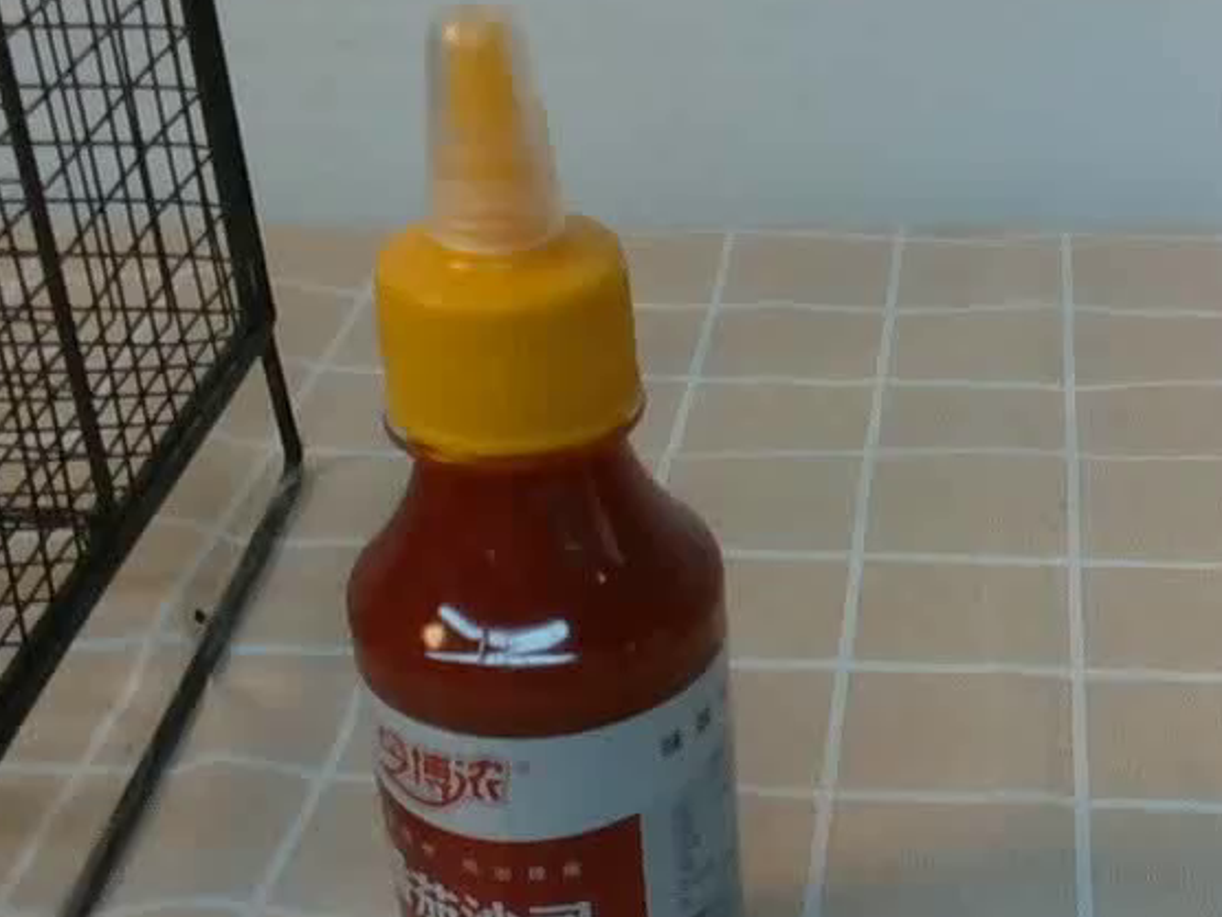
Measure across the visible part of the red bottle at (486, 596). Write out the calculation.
Actual size ≈ 5.2 cm
Edges: (347, 605), (726, 583)
Apparent size = √((726 − 347)² + (605 − 583)²) = 380 px
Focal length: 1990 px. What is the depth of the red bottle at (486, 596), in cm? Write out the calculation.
Depth = focal length × actual size ÷ apparent size = 1990 × 5.2 ÷ 380 = 27.2 cm
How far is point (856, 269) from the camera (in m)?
0.578
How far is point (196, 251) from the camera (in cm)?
55.8
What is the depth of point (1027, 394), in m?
0.523
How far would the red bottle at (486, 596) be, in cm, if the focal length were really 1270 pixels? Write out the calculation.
Depth = focal length × actual size ÷ apparent size = 1270 × 5.2 ÷ 380 = 17.4 cm
